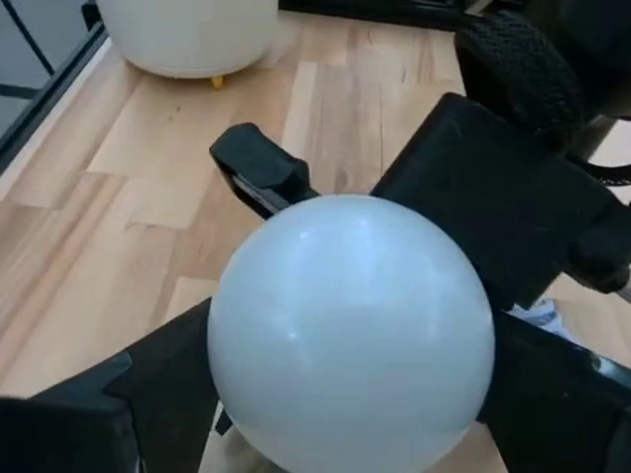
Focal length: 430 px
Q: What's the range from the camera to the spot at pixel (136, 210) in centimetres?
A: 28.4cm
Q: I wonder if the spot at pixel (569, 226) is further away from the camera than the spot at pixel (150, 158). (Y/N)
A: N
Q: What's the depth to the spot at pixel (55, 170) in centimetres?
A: 29.9cm
